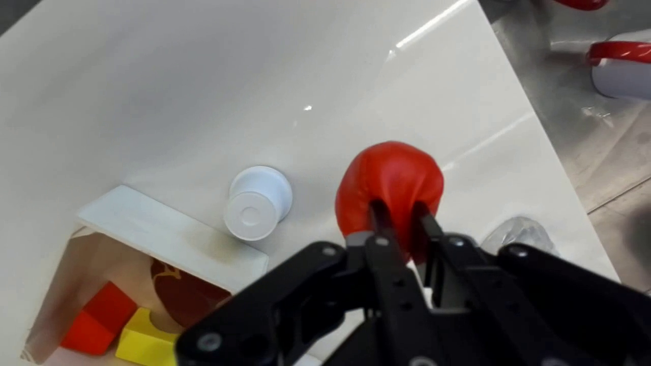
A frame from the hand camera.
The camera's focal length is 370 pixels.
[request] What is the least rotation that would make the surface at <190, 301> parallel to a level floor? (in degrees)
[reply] About 2°.
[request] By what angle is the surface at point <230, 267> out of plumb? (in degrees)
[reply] About 1°.
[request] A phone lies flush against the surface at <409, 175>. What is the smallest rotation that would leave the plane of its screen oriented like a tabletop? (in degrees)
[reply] About 32°.
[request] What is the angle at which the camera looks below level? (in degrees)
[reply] About 73°.
